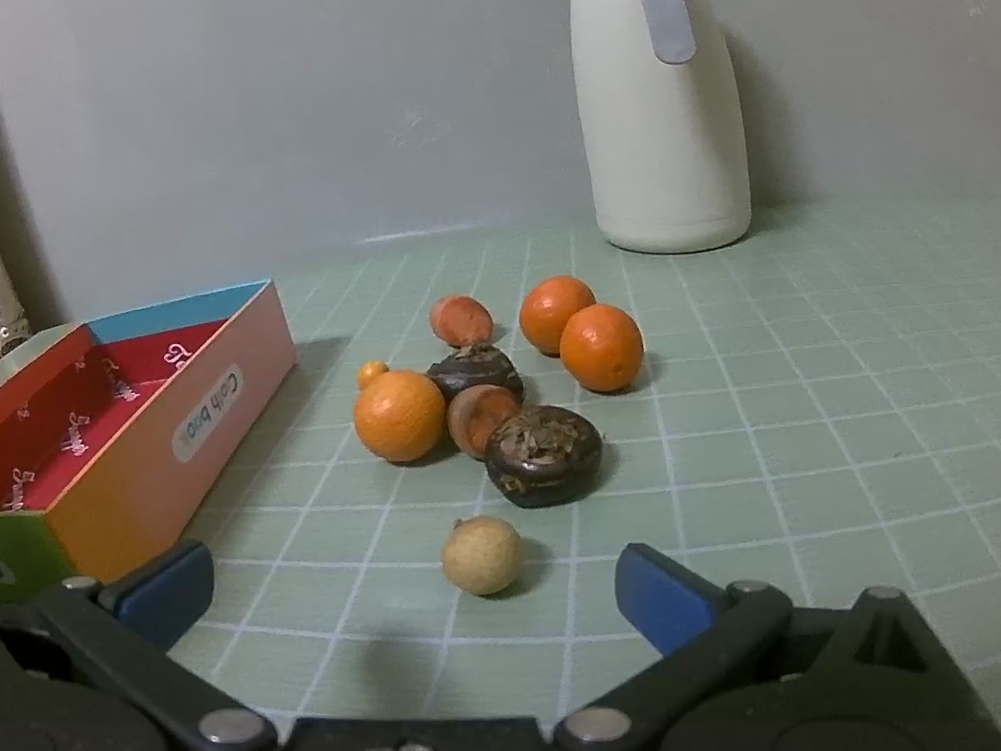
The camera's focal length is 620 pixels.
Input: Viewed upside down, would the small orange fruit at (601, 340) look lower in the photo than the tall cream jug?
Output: no
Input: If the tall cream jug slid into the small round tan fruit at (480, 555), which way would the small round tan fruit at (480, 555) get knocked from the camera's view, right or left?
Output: left
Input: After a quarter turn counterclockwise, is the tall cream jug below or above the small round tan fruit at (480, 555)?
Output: above
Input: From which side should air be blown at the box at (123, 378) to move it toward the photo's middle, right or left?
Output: left
